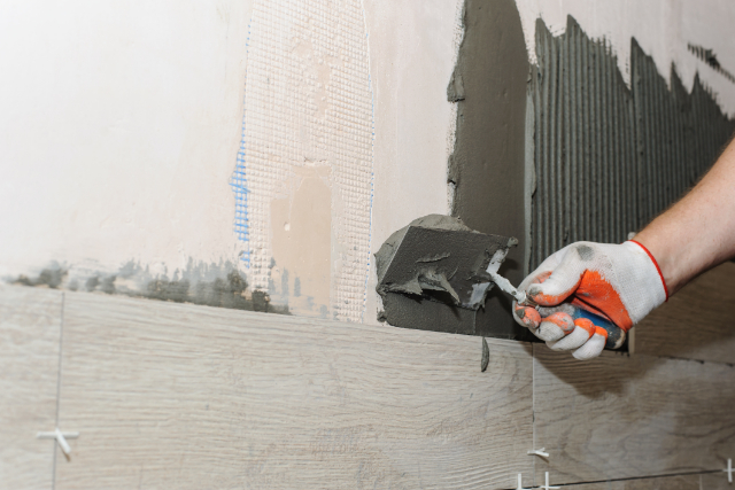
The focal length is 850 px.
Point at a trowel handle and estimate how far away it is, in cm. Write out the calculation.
Position in the image: (604, 324)
Opposite edges: (573, 306), (624, 342)
Apparent size = √((624 - 573)² + (342 - 306)²) = 62 px
Actual size ≈ 6.4 cm
Distance = focal length × actual size / apparent size = 850 × 6.4 / 62 = 87.7 cm
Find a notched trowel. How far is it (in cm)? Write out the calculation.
Position in the image: (449, 279)
Opposite edges: (376, 256), (624, 334)
Apparent size = √((624 - 376)² + (334 - 256)²) = 260 px
Actual size ≈ 25.8 cm
Distance = focal length × actual size / apparent size = 850 × 25.8 / 260 = 84.3 cm
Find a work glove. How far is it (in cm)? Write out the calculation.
Position in the image: (590, 296)
Opposite edges: (518, 323), (659, 270)
Apparent size = √((659 - 518)² + (323 - 270)²) = 151 px
Actual size ≈ 15.2 cm
Distance = focal length × actual size / apparent size = 850 × 15.2 / 151 = 85.6 cm
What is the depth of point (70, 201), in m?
0.672
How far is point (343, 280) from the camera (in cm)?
80.9
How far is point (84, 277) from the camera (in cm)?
67.6
